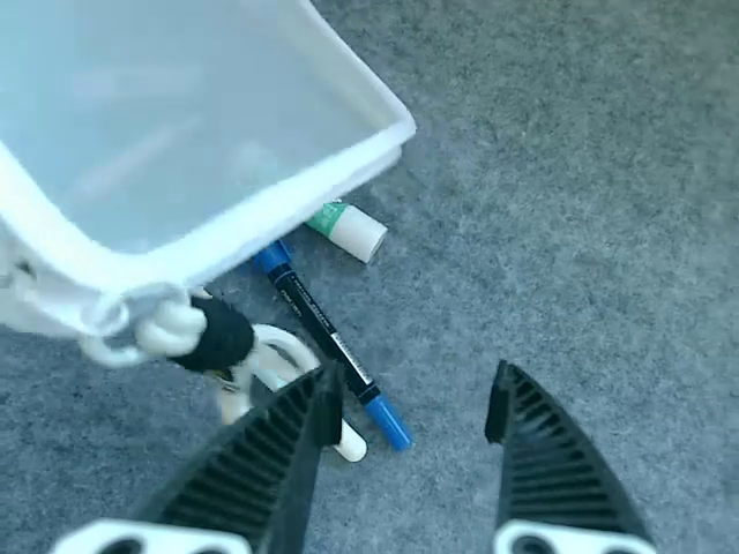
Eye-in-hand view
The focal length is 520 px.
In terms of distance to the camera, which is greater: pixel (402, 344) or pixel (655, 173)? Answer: pixel (655, 173)
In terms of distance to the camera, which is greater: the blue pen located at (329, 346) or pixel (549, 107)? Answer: pixel (549, 107)
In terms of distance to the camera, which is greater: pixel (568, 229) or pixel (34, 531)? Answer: pixel (568, 229)
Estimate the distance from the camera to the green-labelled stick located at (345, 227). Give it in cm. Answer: 24.2 cm
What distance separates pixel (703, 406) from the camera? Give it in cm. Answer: 25.2 cm
